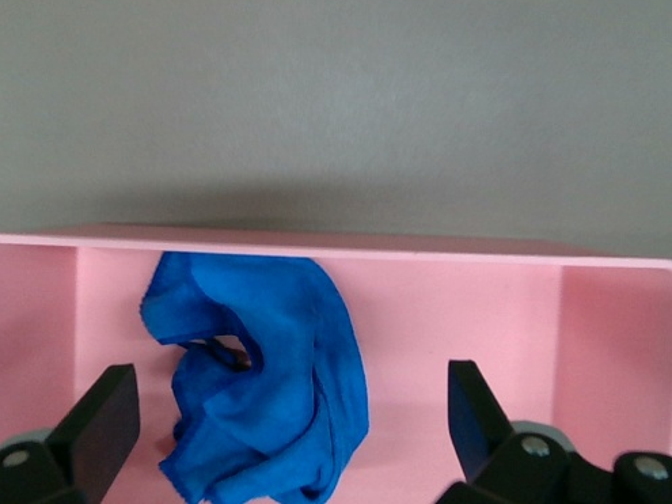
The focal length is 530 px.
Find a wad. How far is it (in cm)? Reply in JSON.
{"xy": [259, 389], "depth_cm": 29.3}
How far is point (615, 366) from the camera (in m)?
0.275
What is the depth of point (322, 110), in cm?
32.1
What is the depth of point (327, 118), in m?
0.321
